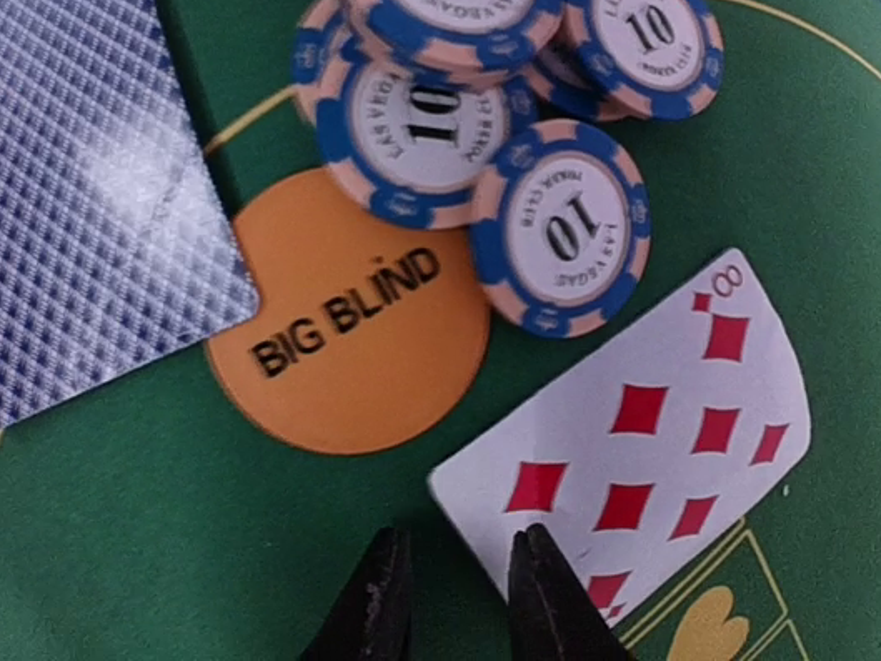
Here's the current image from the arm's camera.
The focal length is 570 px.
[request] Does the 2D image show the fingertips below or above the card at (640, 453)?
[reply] The fingertips appear below the card at (640, 453) in the 2D image.
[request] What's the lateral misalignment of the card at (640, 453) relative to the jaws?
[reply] Should be 37 mm right.
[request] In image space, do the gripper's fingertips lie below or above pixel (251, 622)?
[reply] In the photo, the gripper's fingertips are above pixel (251, 622).
